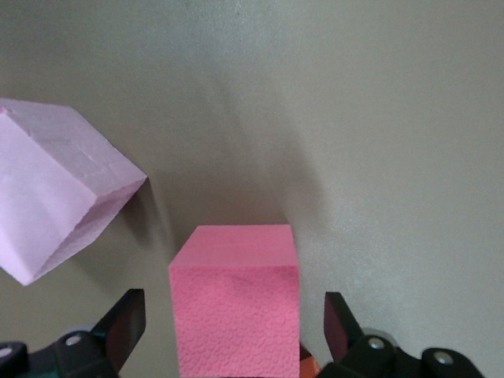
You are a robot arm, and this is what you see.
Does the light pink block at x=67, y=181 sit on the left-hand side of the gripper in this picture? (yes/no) Yes
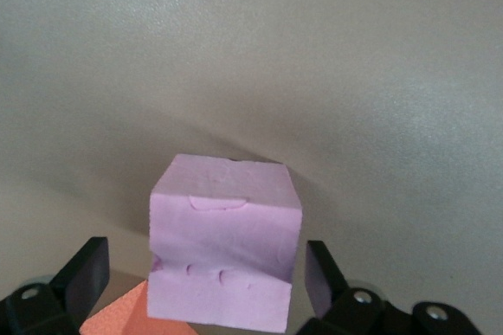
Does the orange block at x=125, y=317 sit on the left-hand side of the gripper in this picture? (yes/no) Yes
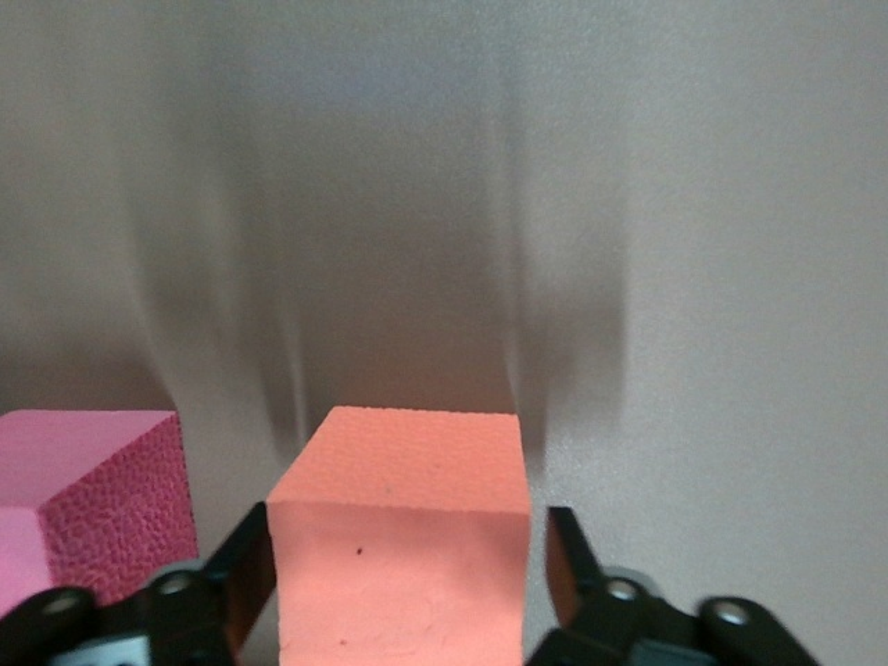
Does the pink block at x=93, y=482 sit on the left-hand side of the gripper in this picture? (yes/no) Yes
